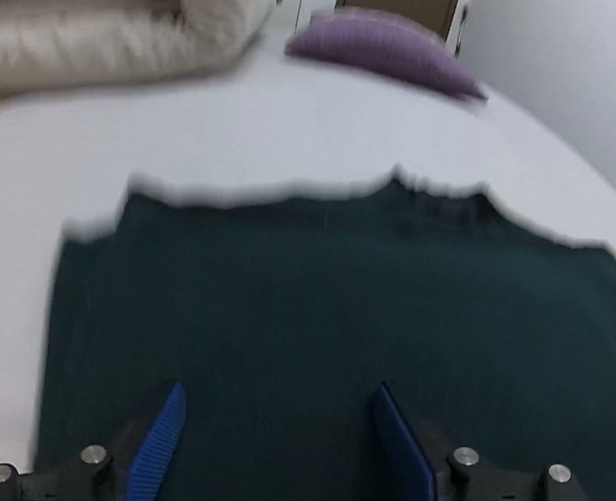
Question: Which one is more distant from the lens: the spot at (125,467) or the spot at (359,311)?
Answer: The spot at (359,311), by depth.

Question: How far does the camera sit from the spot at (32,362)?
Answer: Close to 11.6 centimeters.

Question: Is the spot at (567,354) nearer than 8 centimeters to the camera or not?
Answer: nope

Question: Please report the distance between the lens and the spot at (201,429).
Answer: 11.2 centimeters, roughly.

